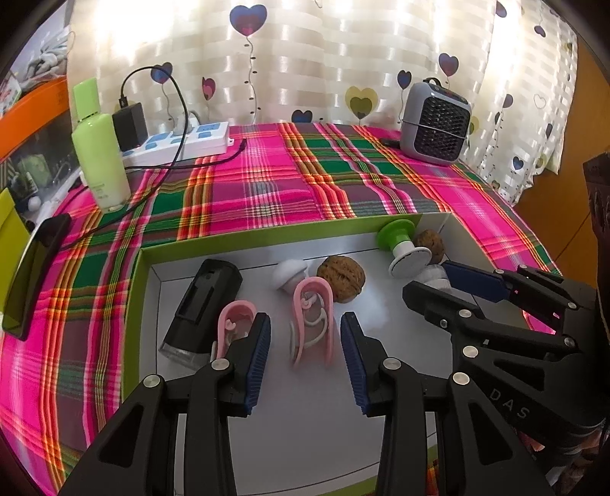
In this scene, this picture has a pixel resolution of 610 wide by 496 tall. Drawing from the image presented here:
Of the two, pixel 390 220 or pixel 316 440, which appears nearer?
pixel 316 440

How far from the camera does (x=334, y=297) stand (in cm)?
13.9

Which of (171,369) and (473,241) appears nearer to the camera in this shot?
(171,369)

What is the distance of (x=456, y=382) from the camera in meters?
0.060

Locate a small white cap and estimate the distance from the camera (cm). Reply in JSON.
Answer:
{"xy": [290, 273], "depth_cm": 13.3}

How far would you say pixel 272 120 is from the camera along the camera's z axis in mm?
384

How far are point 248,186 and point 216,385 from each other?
0.199m

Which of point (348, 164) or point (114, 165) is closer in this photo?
point (114, 165)

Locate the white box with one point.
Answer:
(381, 420)

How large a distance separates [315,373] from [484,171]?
35.52 inches

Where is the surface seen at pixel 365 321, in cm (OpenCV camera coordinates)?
(3.8, 3.9, 14.2)

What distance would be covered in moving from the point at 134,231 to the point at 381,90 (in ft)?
1.626

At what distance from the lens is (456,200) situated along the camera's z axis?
25.8 cm

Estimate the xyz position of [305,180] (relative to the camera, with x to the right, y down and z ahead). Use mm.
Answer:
(1, -85, 242)

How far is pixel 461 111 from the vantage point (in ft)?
0.802

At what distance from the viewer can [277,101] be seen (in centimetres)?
36.2

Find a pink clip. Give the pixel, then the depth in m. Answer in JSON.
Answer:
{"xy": [315, 317], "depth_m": 0.126}

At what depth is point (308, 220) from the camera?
0.198m

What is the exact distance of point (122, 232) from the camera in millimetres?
175

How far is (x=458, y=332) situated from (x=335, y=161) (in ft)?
0.823
